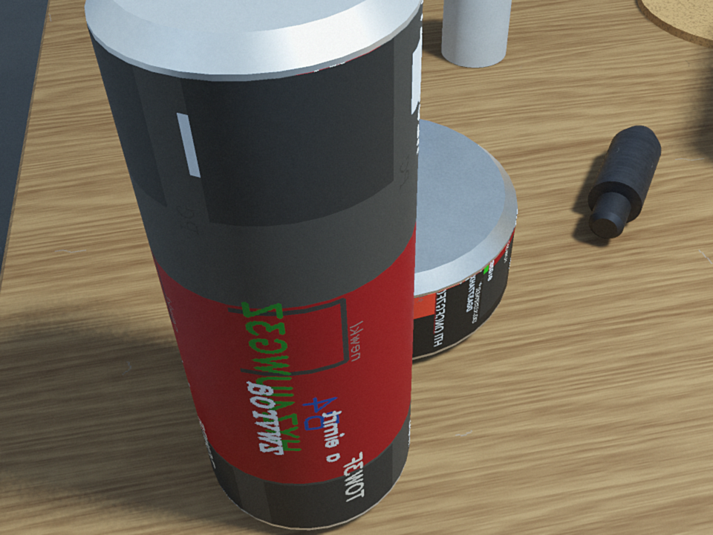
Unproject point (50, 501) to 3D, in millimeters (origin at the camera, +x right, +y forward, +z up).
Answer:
(-79, 209, -61)

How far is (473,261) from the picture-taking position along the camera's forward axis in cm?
22.1

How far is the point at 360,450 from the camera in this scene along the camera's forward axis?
0.180 m

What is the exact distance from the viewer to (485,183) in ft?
0.794

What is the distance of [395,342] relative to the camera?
0.544ft

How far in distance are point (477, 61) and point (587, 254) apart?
0.399ft

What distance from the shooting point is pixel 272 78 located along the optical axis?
11.0cm

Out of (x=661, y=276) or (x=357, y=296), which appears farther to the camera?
(x=661, y=276)

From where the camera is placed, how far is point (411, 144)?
5.42 inches

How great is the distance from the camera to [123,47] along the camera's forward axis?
11.4cm

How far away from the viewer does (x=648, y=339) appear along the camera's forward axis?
24.2 cm

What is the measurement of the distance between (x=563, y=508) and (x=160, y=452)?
107 millimetres

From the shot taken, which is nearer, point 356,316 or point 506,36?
point 356,316

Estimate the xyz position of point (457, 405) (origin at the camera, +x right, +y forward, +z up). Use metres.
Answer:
(0.028, 0.227, -0.039)

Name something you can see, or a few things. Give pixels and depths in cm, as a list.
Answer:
- plug (623,180): 26.8 cm

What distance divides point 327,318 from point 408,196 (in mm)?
26

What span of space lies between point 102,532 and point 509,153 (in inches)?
7.74

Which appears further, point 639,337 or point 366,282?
point 639,337
